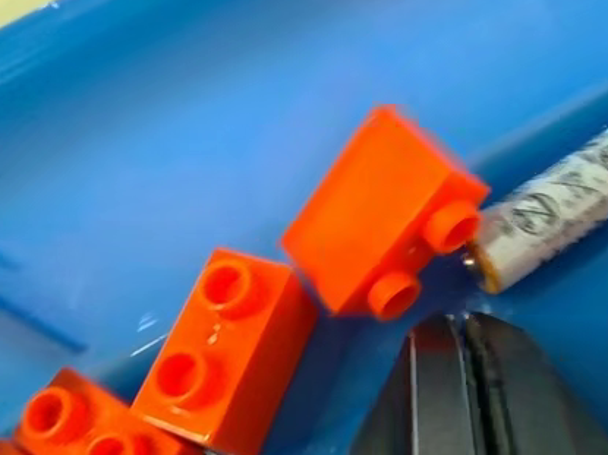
From the viewpoint of this photo, the long orange block @ (396,204) is 4 in away.
